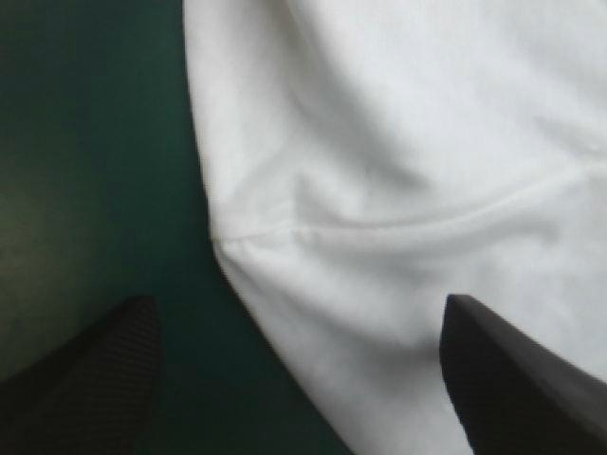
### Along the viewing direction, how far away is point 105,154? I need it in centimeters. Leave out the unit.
13.1

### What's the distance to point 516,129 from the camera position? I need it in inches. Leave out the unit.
5.9

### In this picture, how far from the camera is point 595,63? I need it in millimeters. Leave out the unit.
152

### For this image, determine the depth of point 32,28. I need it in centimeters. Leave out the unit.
12.7

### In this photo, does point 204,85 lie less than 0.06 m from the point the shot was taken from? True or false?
False

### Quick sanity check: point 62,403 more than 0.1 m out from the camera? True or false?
False

